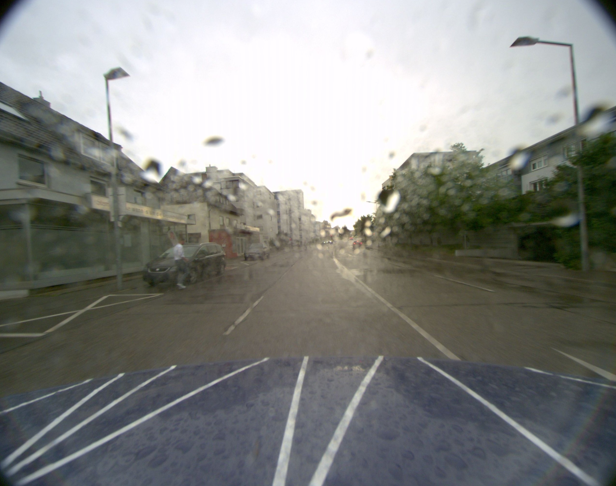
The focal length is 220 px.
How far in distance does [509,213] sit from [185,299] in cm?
2169

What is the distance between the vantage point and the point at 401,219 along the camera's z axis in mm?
26490

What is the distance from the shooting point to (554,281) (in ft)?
24.8

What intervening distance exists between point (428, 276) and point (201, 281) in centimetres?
1048

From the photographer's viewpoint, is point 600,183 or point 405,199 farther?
point 405,199

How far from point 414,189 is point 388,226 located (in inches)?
471

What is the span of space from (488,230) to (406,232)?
18.4 meters

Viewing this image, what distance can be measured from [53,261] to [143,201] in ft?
29.5

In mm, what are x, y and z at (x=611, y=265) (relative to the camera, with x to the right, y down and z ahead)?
(10366, 771, 7571)

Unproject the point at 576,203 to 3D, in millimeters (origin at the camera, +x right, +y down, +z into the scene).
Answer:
(9961, -1476, 8276)

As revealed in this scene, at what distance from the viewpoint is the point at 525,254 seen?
53.9 ft

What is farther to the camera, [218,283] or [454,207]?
[454,207]

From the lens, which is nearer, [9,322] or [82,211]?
[9,322]

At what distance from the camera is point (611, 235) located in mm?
7646

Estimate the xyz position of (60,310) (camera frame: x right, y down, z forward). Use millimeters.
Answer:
(-6924, 1882, 6138)

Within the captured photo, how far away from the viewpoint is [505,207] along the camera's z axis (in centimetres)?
1540

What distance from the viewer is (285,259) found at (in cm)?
2244

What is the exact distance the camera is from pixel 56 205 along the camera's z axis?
775cm

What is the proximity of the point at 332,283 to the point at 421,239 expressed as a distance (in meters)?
27.0

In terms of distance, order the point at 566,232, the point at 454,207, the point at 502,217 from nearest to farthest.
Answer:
the point at 566,232, the point at 502,217, the point at 454,207

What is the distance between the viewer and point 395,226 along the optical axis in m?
31.1

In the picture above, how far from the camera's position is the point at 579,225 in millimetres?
8201

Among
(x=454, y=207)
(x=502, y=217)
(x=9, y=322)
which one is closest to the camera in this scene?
(x=9, y=322)
